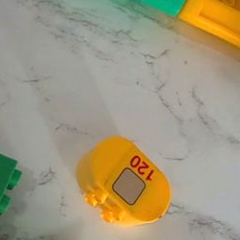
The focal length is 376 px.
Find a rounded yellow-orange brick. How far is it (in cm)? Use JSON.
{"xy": [124, 182], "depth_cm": 24.3}
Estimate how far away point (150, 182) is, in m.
0.251
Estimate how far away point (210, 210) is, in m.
0.299
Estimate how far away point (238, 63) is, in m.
0.383
